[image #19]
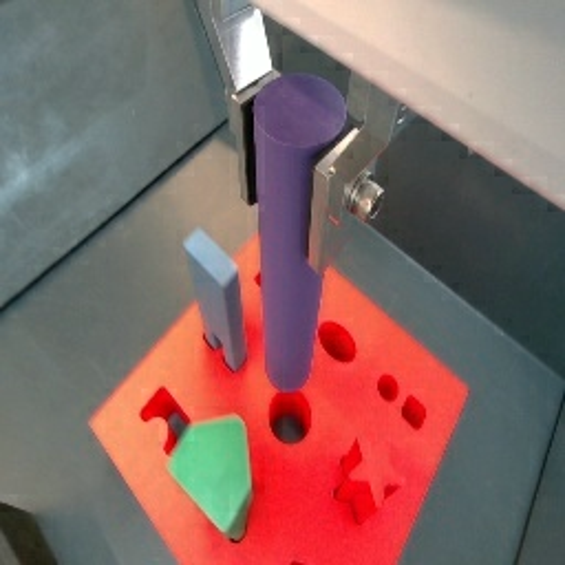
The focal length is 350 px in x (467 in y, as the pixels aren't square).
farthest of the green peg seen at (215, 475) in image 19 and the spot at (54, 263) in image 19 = spot at (54, 263) in image 19
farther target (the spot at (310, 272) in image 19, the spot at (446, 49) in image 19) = spot at (310, 272) in image 19
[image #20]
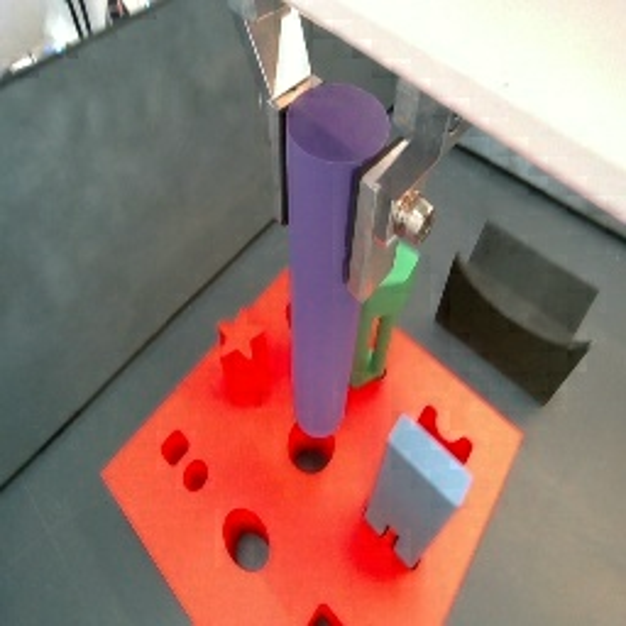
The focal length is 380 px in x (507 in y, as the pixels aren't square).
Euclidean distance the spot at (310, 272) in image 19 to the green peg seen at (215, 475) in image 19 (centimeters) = 8.8
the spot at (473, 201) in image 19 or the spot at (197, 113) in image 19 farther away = spot at (197, 113) in image 19
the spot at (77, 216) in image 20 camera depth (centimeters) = 35.7
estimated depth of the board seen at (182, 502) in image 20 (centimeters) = 27.6
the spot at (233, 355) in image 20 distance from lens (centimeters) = 27.7
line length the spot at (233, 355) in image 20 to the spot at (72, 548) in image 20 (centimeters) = 18.6
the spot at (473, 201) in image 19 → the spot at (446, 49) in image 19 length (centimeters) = 33.1
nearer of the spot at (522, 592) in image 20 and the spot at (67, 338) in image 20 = spot at (522, 592) in image 20
